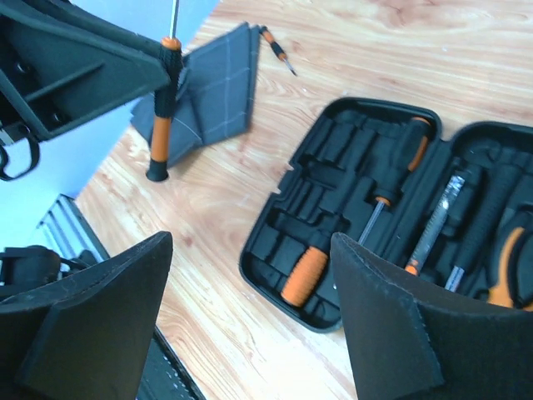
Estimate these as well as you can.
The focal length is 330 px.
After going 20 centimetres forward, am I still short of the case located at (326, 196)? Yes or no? No.
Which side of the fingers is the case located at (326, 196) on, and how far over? Right 3.0 inches.
